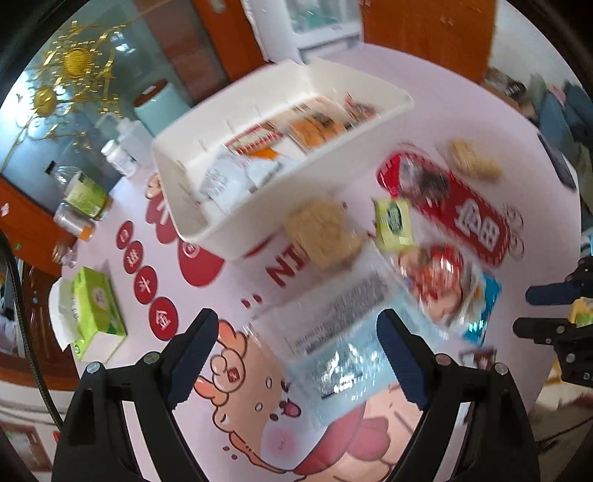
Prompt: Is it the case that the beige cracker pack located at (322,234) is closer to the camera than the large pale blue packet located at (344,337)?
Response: No.

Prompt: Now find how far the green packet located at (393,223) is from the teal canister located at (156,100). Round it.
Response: About 19 inches.

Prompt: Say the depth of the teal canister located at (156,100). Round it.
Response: About 12 inches.

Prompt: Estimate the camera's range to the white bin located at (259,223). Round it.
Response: About 9 inches.

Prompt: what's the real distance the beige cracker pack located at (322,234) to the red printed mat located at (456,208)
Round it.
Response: About 7 inches.

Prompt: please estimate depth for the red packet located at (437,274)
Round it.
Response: About 8 inches.

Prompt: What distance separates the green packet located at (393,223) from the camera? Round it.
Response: About 9 inches.

